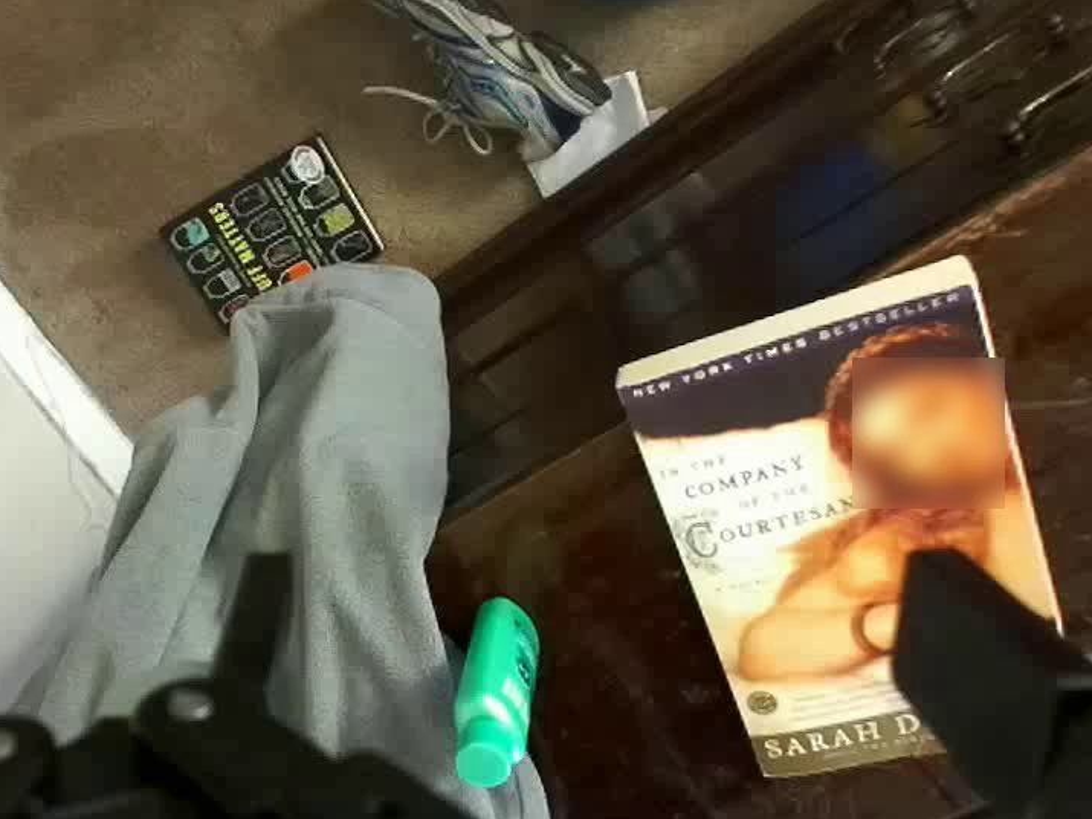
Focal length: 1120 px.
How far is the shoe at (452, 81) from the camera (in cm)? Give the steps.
Actual size ≈ 13.3 cm
Endpoints: (425, 124), (501, 8)
Apparent size = √((501 - 425)² + (124 - 8)²) = 139 px
Depth = focal length × actual size / apparent size = 1120 × 13.3 / 139 = 107.2 cm
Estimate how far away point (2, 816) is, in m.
0.10
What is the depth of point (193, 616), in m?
0.53
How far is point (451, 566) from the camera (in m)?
0.52
